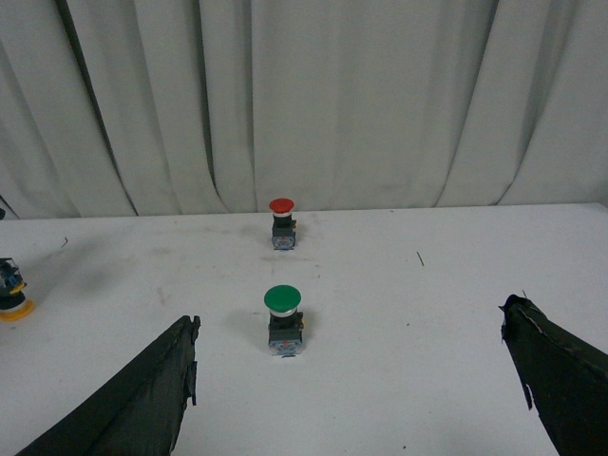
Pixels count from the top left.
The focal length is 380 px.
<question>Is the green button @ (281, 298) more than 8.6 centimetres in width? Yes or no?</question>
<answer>no</answer>
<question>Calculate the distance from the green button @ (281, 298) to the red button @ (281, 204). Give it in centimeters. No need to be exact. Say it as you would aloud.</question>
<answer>twenty-two centimetres</answer>
